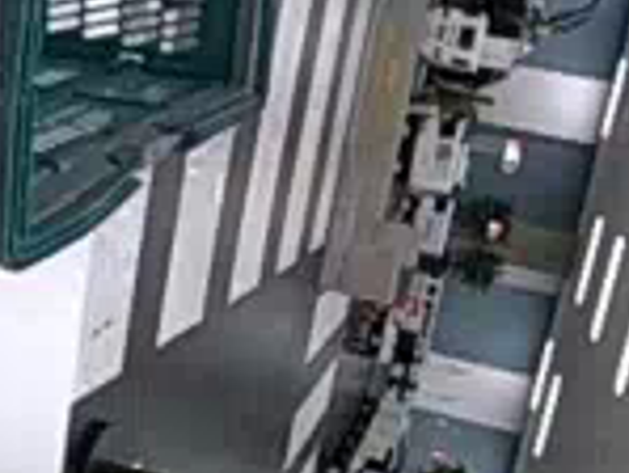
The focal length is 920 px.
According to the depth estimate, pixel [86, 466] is 9.5 ft from the camera.
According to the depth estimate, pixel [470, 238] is 47.1 ft from the camera.
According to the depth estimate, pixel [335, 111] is 19.5 ft from the camera.
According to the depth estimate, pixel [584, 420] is 32.1 ft from the camera.
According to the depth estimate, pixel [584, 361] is 35.3 ft from the camera.
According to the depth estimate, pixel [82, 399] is 9.2 ft from the camera.
